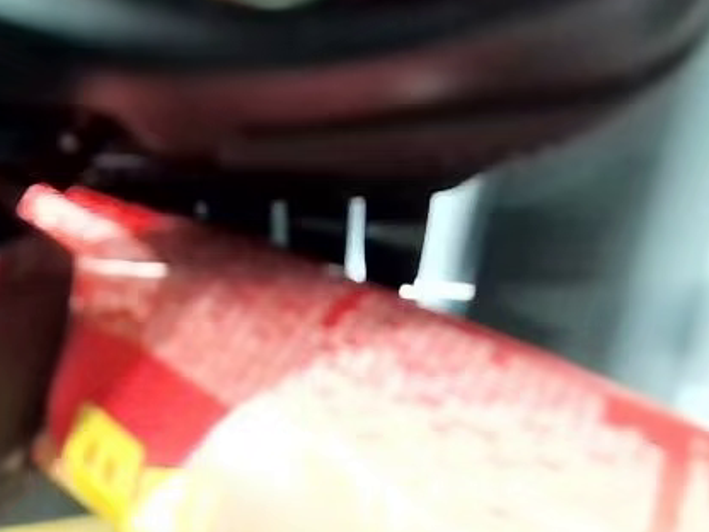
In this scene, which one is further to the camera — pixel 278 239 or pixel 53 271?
pixel 278 239

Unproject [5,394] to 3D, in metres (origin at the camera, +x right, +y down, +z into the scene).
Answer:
(-0.049, 0.018, 0.066)

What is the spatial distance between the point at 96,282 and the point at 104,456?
2.8cm

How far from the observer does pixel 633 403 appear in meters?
0.077

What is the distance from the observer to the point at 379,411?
0.069m

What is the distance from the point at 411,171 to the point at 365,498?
0.043m

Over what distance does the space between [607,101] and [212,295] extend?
0.059 metres

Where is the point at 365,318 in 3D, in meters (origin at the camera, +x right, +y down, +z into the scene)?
(0.001, 0.008, 0.080)

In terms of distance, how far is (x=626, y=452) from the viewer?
0.068 metres

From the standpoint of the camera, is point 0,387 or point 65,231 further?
point 65,231

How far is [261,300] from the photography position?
8.1 cm

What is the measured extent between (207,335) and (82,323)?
0.070ft

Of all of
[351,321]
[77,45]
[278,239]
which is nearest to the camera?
[77,45]

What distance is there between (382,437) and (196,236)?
49mm

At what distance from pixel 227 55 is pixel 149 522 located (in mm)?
65

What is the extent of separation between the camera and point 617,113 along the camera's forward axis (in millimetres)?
64

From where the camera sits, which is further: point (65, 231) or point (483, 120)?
point (65, 231)

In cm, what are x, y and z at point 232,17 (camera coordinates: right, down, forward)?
(-1.1, -2.3, 4.8)

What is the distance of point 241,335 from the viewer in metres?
0.077

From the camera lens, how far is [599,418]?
0.072 metres

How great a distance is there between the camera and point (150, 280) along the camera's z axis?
0.272 ft

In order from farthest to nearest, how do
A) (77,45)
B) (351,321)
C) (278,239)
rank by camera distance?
(278,239)
(351,321)
(77,45)

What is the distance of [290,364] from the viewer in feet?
0.243
